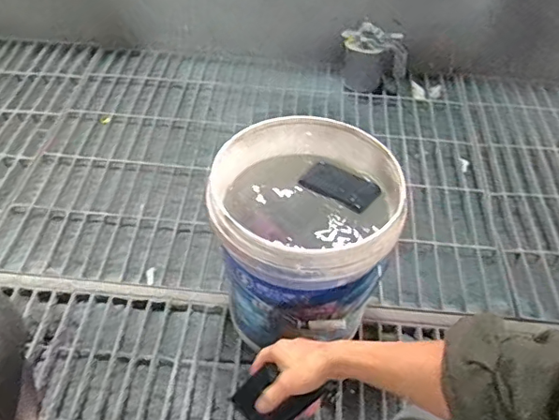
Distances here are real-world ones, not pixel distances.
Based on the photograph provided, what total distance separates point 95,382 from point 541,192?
3.615 feet

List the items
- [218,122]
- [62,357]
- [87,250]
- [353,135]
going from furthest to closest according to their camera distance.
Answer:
[218,122] > [87,250] > [62,357] > [353,135]

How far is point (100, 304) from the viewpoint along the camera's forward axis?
1.07 meters

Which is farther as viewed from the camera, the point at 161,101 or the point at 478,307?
the point at 161,101

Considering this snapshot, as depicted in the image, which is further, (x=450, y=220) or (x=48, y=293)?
(x=450, y=220)

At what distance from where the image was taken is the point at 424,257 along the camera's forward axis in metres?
1.19

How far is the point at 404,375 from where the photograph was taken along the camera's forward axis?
0.54 meters

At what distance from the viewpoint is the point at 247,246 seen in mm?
758

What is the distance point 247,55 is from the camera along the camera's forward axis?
157.9 cm

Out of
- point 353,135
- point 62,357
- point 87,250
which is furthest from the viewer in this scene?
point 87,250

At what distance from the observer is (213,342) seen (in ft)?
3.39

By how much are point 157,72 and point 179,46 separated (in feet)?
0.37

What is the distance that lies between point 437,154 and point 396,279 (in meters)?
0.44

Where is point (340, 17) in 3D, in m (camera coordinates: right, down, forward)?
(0.172, -0.543, 1.516)

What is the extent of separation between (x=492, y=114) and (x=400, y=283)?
2.079 ft

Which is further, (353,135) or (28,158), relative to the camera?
(28,158)

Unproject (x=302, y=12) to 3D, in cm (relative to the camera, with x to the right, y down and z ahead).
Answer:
(6.5, -54.6, 148.7)

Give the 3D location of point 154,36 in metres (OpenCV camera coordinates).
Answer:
(-0.381, -0.527, 1.628)

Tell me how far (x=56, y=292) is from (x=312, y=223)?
0.56 m

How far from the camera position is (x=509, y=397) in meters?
0.44

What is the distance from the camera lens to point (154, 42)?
5.347 ft

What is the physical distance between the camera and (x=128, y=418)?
3.113ft

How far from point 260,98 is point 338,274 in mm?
861
